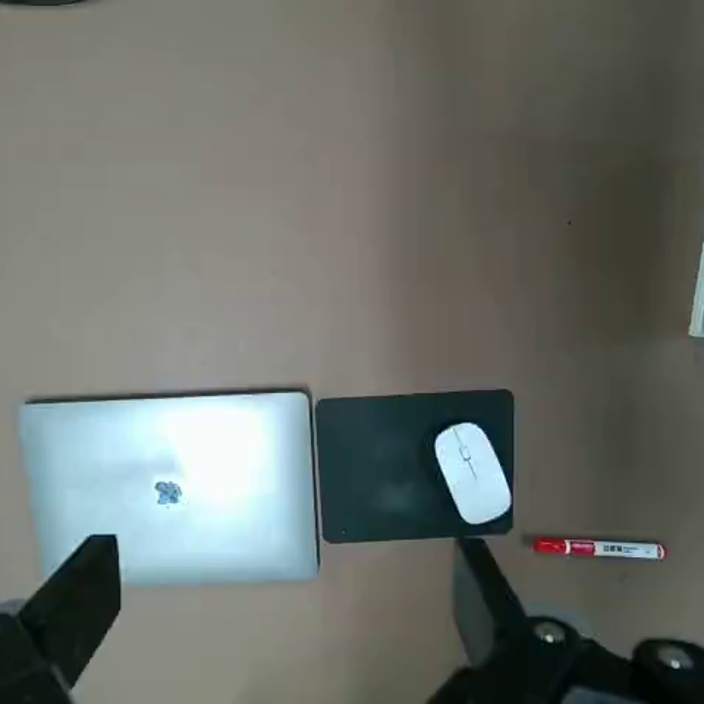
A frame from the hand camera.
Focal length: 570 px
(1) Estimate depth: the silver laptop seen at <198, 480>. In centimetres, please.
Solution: 60.3
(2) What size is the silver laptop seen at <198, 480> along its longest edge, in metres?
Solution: 0.303
